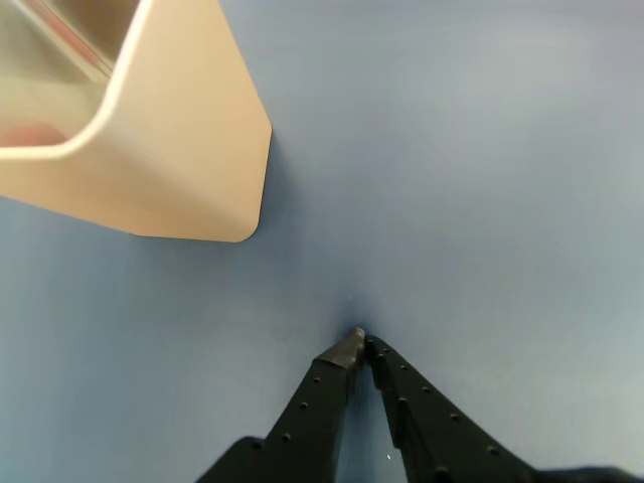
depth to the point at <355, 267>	132 millimetres
